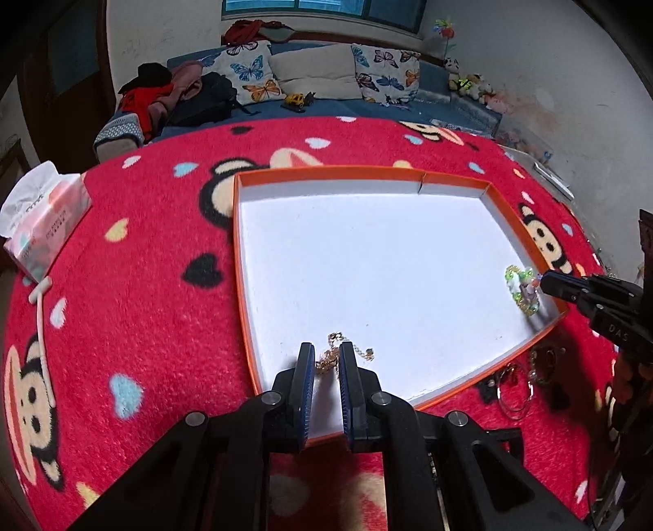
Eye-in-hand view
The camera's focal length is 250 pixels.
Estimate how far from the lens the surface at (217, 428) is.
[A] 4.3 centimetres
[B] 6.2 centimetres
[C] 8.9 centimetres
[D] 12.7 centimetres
B
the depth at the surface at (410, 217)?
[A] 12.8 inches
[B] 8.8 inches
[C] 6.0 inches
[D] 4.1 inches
B
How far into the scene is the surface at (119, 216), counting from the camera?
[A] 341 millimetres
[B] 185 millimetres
B
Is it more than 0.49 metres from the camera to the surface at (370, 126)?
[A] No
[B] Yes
A
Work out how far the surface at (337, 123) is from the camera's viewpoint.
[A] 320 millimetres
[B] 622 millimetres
A
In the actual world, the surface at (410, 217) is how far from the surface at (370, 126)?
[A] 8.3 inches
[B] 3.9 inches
A
